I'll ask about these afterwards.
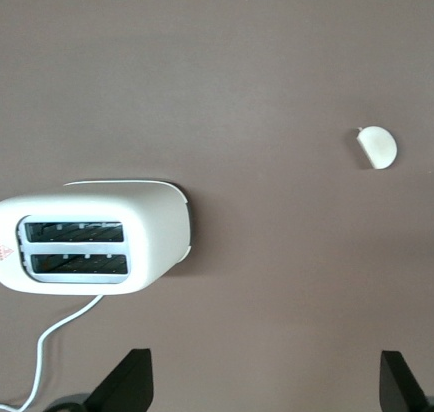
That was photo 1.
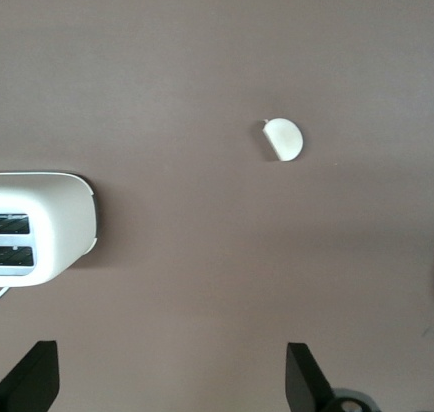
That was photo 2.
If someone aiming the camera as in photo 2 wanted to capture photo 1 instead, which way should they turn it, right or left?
left
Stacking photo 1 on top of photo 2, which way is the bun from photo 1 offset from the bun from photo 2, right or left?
right
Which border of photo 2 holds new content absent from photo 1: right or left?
right
